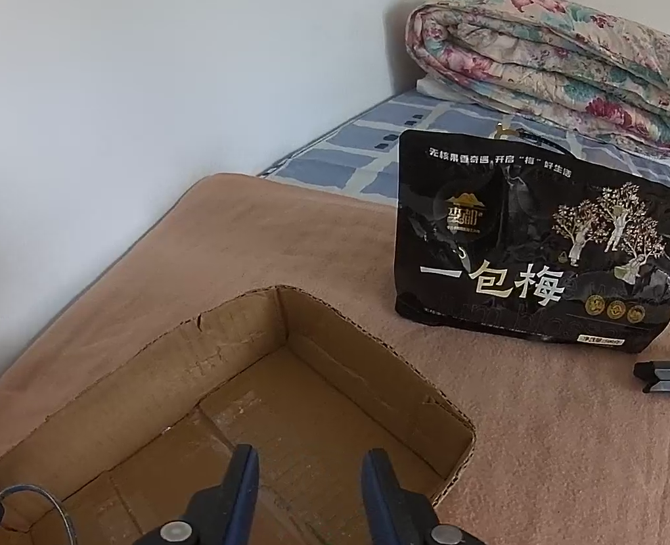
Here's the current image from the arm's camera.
> Compute the depth of the surface at (x=566, y=480) in camera coordinates. Report lengths in centimeters. Roughly is fine. Digits only.
20
> Find the distance between the surface at (x=408, y=401) and the camera. Report lengths in centimeters. Roughly is fine. Digits only.
21
> If you measured from the camera, would the surface at (x=7, y=172) or the surface at (x=176, y=466) be closer?
surface at (x=176, y=466)
> How far off is the surface at (x=165, y=286) from whoever took this picture (centimeters)? Roughly is fine. Digits only.
37
